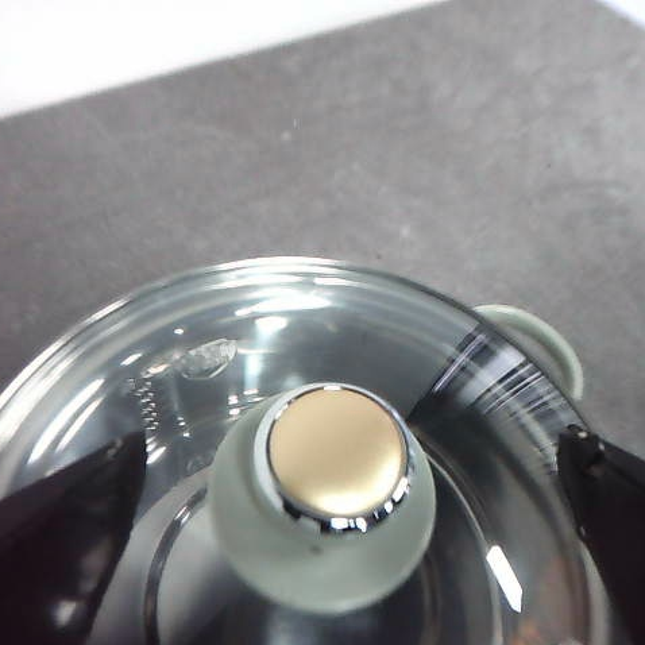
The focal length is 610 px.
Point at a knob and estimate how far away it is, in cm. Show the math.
Position in the image: (325, 505)
Edge pixels: (284, 394), (360, 606)
Apparent size = sqrt((360 - 284)**2 + (606 - 394)**2) = 225 px
True size ~ 6.5 cm
Distance = focal length * true size / apparent size = 610 * 6.5 / 225 = 17.6 cm
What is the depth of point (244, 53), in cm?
65.7
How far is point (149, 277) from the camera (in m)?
0.446
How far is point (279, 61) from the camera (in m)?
0.656
